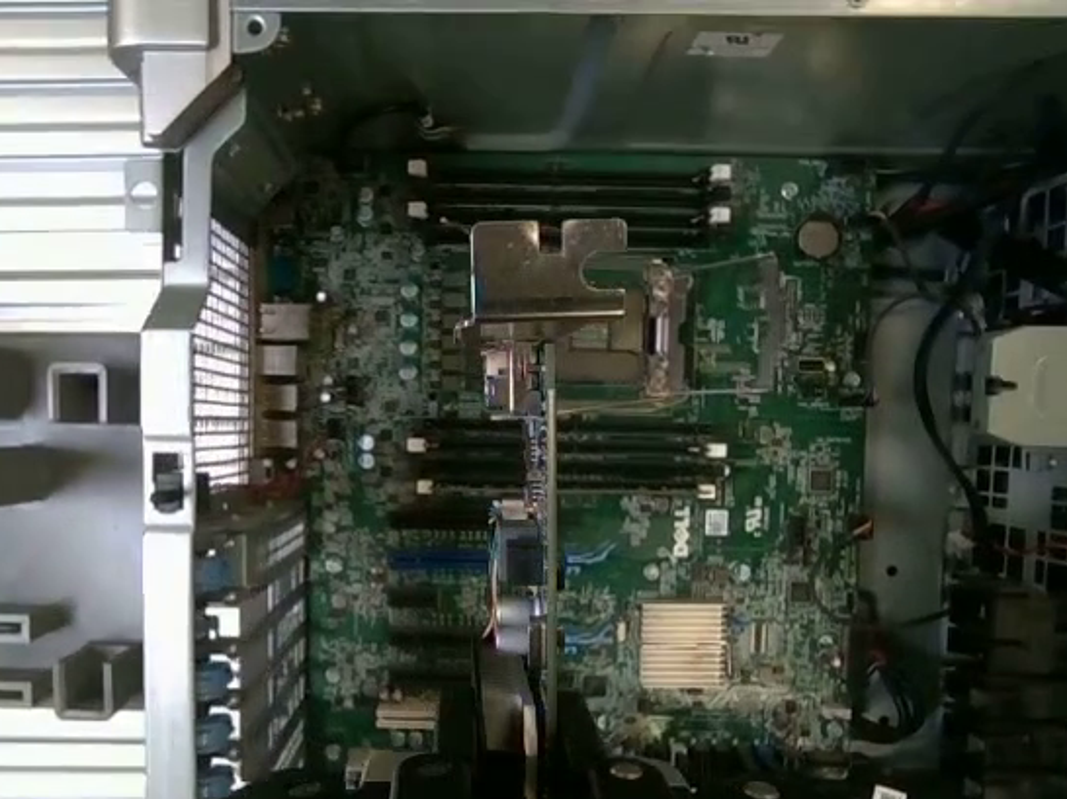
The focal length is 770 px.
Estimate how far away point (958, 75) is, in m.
0.293
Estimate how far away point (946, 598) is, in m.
0.405
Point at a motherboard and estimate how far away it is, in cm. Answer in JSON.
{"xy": [710, 419], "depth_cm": 38.9}
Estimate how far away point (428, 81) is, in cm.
31.2
